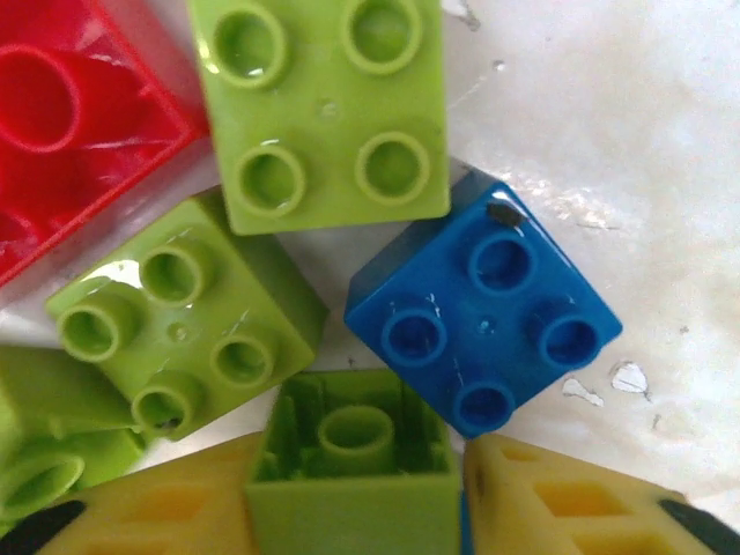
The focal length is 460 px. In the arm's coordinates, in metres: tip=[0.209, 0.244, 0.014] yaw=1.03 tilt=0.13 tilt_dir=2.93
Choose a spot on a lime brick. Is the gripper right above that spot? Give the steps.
Lime brick: pixel (352, 434)
Going straight down, the gripper lands at: (373, 454)
Error right in the image ~ -0.003 m
Error up in the image ~ 0.010 m
Image right, in the arm's axes = (cos(yaw), sin(yaw)) = (cos(1.03), sin(1.03)) = (0.515, 0.857)
Image up, in the arm's axes = (-sin(yaw), cos(yaw)) = (-0.857, 0.515)
Move = error right * image right + error up * image up = -0.003 * (0.515, 0.857) + 0.010 * (-0.857, 0.515) = (-0.010, 0.003) m
Goal = tip + move = (0.209, 0.244) + (-0.010, 0.003) = (0.199, 0.247) m
Distance to move = sqrt((-0.010)**2 + 0.003**2) = 0.010 m
Lined up (within 0.02 m)? 0.010 < 0.02, so yes
